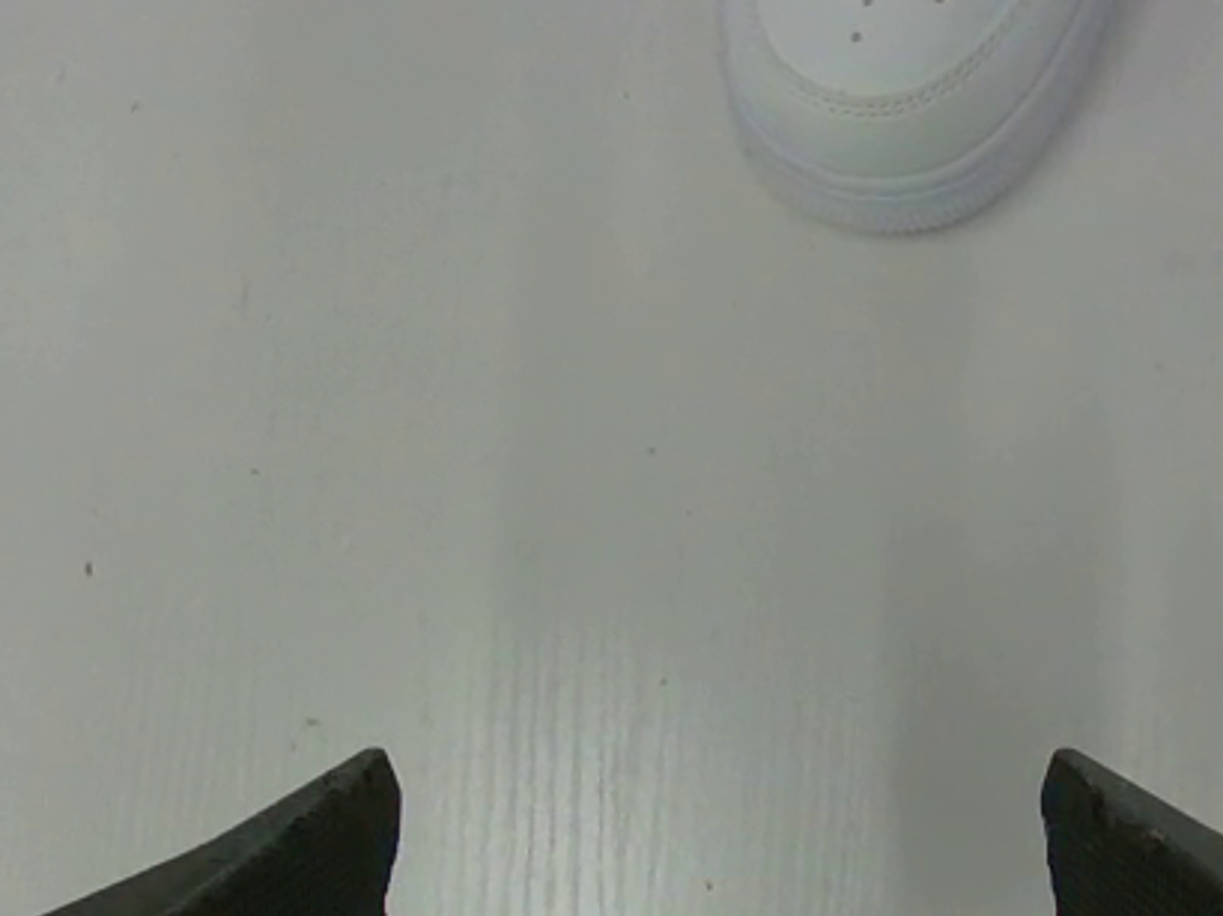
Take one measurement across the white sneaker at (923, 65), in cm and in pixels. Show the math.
True size ≈ 8.1 cm
Endpoints: (726, 65), (1084, 65)
Size in pixels = 1084 - 726 = 358 px
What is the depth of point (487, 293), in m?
0.307
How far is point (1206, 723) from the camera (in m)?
0.260
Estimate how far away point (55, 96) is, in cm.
34.4
